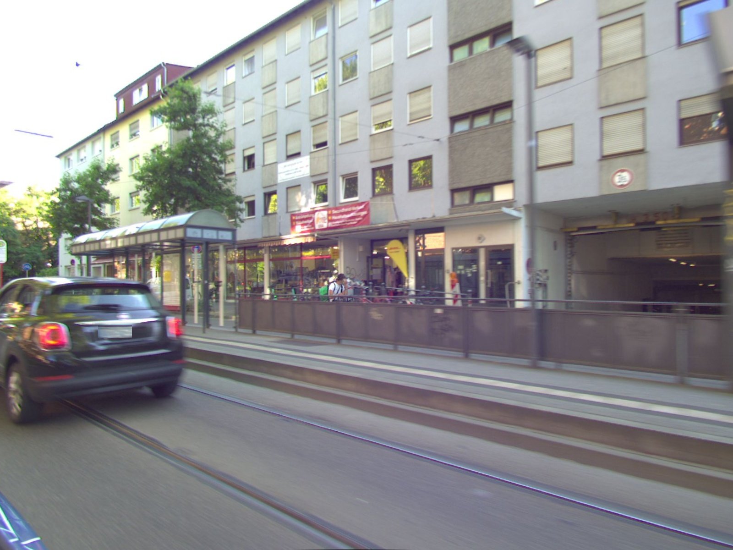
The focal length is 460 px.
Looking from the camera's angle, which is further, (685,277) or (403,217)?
(685,277)

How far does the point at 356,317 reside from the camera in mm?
8885

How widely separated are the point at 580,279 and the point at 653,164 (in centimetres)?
840

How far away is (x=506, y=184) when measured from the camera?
1647 cm

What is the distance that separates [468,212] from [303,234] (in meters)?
7.98

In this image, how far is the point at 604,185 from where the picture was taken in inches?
563

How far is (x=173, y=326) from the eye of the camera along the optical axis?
474 cm

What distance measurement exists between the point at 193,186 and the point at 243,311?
12285mm

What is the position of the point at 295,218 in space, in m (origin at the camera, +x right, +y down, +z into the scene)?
(-3.41, -2.63, 21.72)

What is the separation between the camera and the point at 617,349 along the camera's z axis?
598cm

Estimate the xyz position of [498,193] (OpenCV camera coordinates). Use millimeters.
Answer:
(4788, -2900, 16781)

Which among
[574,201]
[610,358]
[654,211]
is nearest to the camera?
[610,358]

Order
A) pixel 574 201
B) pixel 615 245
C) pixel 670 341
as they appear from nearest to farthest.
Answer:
1. pixel 670 341
2. pixel 574 201
3. pixel 615 245

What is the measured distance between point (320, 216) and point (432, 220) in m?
6.03

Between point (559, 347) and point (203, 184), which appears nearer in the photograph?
point (559, 347)

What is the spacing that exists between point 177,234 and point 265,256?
48.6 ft

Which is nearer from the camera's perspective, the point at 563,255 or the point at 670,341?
the point at 670,341

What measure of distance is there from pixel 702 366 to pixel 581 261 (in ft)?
55.4

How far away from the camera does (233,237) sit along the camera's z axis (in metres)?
11.5

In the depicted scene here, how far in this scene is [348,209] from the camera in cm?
1941

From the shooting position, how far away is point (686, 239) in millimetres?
22703

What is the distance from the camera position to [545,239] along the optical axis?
58.2 feet

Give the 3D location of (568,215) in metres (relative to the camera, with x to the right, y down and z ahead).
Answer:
(8.11, -2.33, 18.57)
